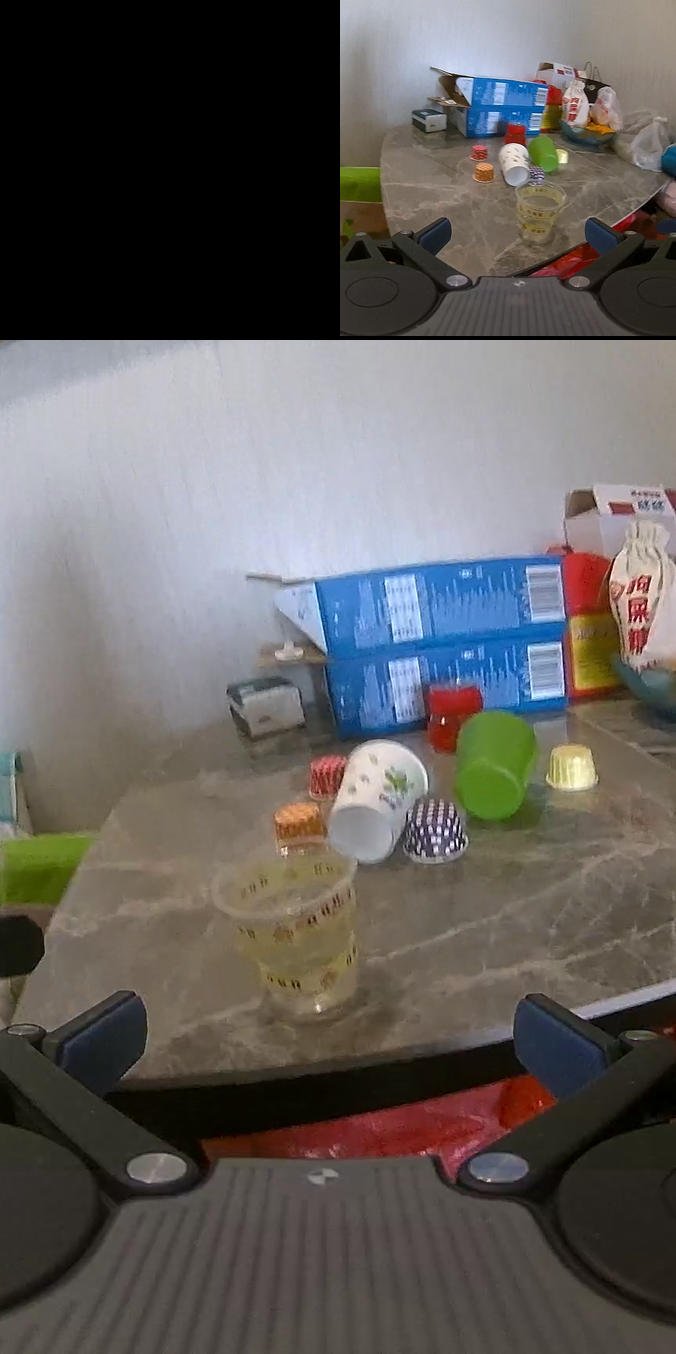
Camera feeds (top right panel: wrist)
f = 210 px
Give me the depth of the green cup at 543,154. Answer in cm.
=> 49.9 centimetres
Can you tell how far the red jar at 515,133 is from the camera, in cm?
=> 63.5 centimetres
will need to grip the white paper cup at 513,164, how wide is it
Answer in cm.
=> 6.2 centimetres
